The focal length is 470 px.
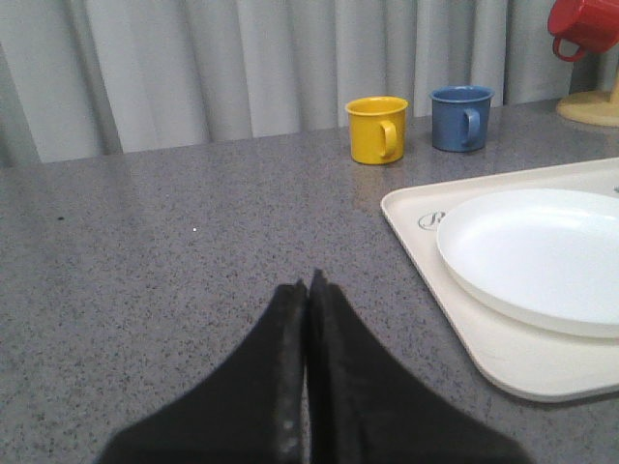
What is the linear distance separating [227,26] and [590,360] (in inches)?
23.92

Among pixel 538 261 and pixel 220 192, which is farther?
pixel 220 192

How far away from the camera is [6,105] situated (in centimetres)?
69.8

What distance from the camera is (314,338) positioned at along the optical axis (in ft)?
0.34

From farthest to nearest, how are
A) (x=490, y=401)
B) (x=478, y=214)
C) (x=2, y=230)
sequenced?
1. (x=2, y=230)
2. (x=478, y=214)
3. (x=490, y=401)

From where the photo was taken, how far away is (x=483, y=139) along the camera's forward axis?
1.987 feet

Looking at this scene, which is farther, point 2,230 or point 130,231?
point 2,230

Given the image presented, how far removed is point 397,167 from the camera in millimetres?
583

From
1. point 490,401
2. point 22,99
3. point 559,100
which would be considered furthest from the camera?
point 559,100

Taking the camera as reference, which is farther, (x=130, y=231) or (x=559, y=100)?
(x=559, y=100)

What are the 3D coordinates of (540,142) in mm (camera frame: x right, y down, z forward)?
(294, -87, 612)

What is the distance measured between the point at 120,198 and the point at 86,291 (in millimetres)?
195

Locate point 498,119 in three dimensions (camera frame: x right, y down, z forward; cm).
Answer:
(28.1, -13.6, 71.3)

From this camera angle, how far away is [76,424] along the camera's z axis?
0.913 feet

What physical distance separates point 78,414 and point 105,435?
2.8 centimetres

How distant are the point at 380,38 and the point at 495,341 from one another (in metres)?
0.54

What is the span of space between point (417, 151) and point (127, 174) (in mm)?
391

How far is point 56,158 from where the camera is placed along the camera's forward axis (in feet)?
2.38

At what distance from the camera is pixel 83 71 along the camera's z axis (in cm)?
69.3

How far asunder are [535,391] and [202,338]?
0.21 metres

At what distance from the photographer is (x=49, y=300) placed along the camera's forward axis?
0.40 metres

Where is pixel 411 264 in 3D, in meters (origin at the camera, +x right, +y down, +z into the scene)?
(0.084, 0.044, 0.392)

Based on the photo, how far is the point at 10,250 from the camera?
1.573 ft
